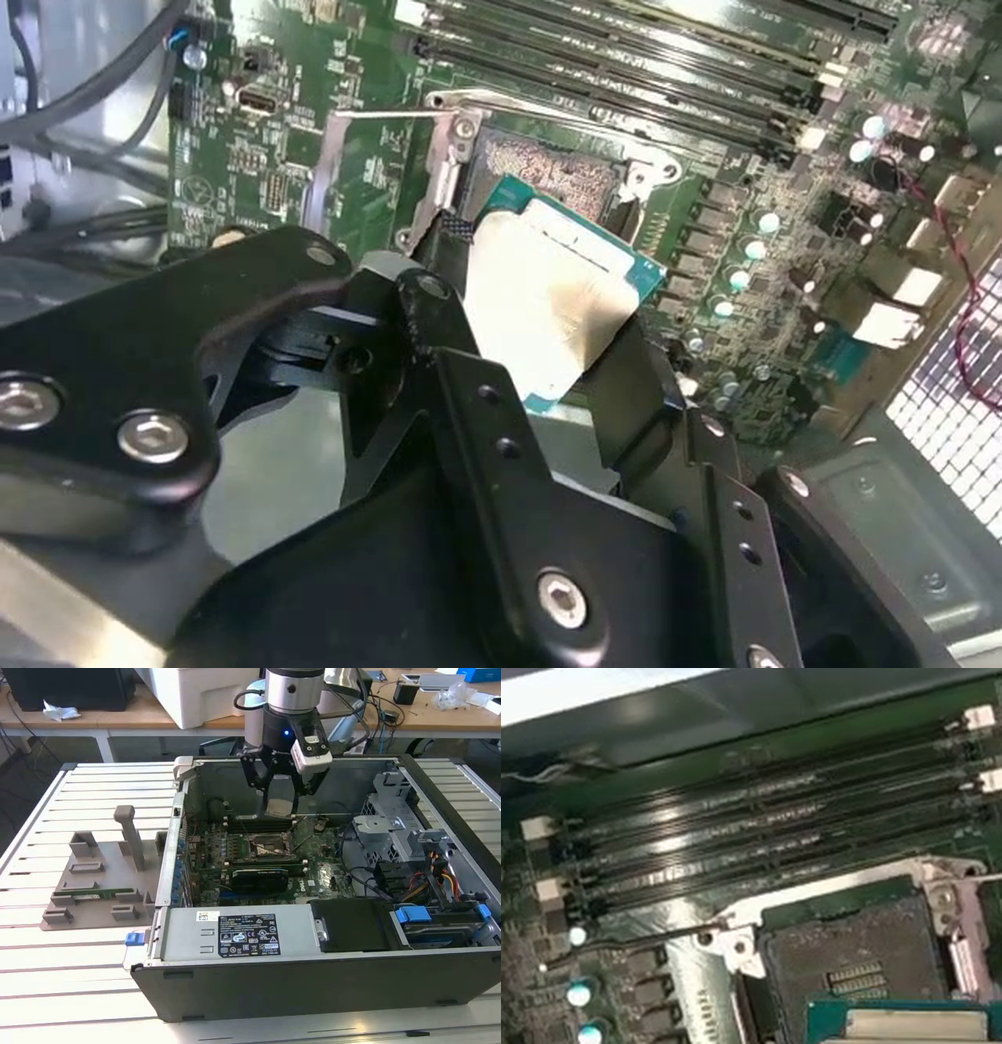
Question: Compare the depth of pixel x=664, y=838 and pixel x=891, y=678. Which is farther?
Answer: Pixel x=664, y=838.

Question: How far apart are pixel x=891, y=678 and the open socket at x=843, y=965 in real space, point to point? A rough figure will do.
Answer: 10 cm.

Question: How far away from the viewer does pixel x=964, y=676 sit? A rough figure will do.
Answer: 25 cm.

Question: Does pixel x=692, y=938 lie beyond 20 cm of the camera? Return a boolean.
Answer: True

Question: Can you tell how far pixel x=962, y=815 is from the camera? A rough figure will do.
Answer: 25 cm.

